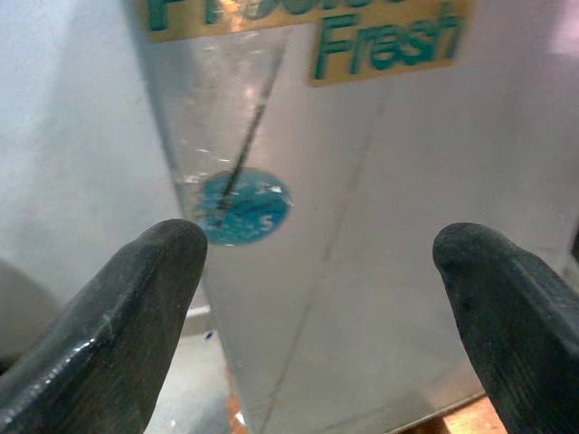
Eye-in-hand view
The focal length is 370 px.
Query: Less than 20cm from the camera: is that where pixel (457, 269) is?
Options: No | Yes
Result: Yes
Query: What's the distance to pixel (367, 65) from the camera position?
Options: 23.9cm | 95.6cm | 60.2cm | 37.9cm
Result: 23.9cm
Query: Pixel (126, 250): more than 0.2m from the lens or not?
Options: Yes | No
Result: No
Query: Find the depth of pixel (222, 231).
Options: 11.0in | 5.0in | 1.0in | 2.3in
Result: 11.0in
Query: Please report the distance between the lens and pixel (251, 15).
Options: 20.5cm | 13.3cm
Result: 20.5cm
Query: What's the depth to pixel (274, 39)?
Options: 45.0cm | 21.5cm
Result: 21.5cm
